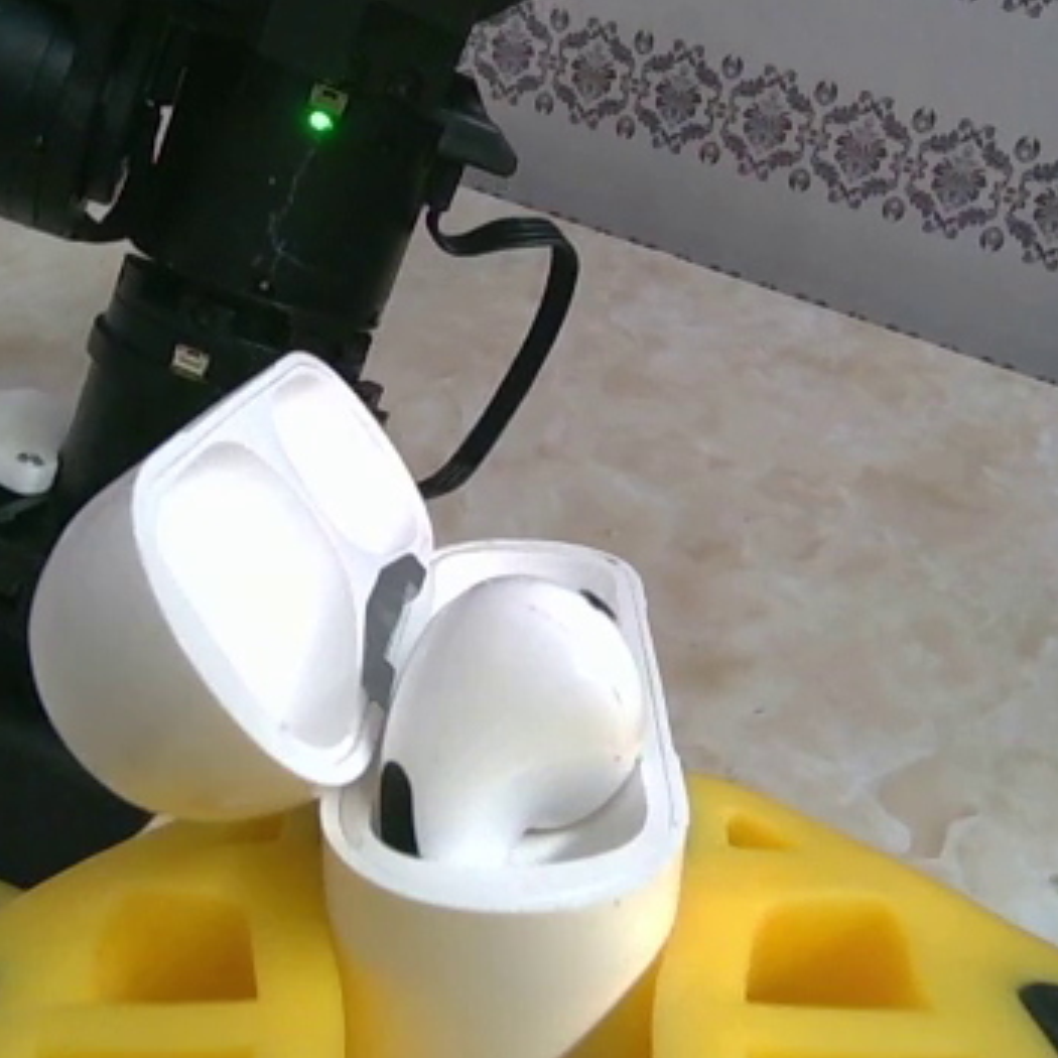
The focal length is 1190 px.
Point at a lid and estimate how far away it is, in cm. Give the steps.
Location: (225, 587)
Edge pixels: (133, 470), (364, 765)
Apparent size = sqrt((364 - 133)^2 + (765 - 470)^2) = 375 px
Physical size ≈ 2.1 cm
Distance = focal length * physical size / apparent size = 1190 * 2.1 / 375 = 6.7 cm
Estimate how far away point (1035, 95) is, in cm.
65.8
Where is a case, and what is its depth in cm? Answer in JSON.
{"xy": [512, 920], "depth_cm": 6.0}
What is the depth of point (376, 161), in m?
0.234
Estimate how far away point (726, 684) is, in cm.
40.3
